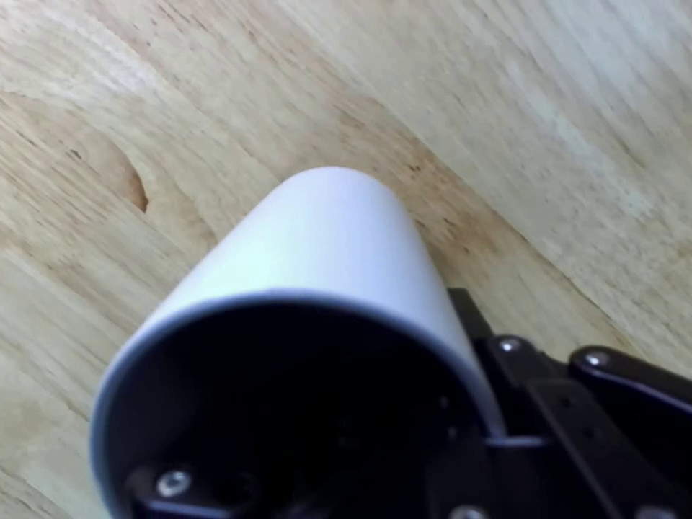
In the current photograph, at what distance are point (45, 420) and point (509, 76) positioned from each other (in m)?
0.267

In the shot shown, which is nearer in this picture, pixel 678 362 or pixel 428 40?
pixel 428 40

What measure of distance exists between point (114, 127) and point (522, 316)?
7.65 inches

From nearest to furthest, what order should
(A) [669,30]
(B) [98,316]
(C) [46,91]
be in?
1. (A) [669,30]
2. (C) [46,91]
3. (B) [98,316]

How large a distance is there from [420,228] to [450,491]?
0.161 m

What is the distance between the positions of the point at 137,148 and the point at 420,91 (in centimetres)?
12.2

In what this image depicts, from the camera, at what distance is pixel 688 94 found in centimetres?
20.8

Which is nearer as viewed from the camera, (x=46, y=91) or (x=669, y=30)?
(x=669, y=30)

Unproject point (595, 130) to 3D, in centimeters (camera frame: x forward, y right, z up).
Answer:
(21.3, 10.0, 5.2)

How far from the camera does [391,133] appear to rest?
0.218m

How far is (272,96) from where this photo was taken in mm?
218

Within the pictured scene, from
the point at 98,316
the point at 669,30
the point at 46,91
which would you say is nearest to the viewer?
the point at 669,30

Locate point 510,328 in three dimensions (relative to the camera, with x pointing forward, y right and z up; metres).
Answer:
(0.234, 0.073, -0.030)

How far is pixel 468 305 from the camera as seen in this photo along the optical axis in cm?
15.3

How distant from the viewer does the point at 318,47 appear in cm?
21.3

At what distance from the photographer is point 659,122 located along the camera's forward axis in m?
0.211

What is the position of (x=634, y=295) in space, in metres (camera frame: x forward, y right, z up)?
(0.227, 0.123, -0.015)

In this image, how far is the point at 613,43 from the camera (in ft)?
0.674

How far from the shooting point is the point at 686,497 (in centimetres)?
7.3

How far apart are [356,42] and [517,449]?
0.557 feet

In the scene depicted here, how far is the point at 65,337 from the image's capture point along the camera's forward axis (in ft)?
0.817

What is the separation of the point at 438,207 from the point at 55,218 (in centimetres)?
17.0
